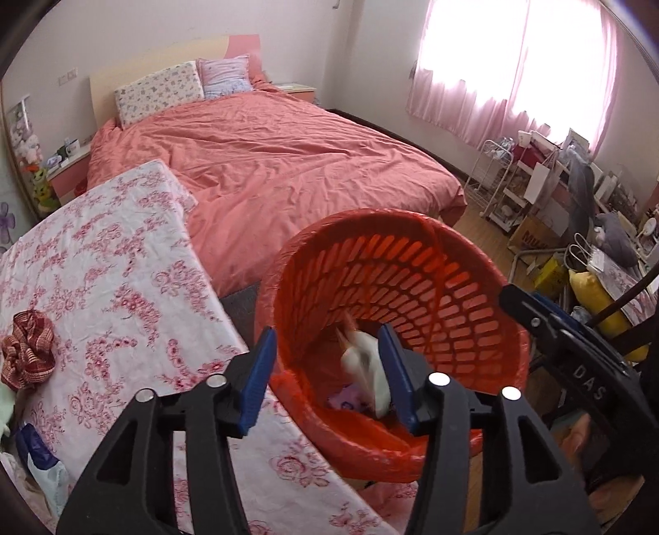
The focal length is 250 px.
Of the two, point (455, 166) and point (351, 173), the one nearest the camera is point (351, 173).
Of the two, point (300, 274) and point (333, 422), the one nearest the camera is point (333, 422).
Of the two, point (308, 296) and point (408, 166), the one nearest the camera is point (308, 296).
The distance from point (408, 166) to point (455, 166) is 1.531 meters.
The camera is separated from point (241, 65) by 1.525 meters.
Measured point to point, point (308, 296) and point (300, 274) are 0.055 meters apart.
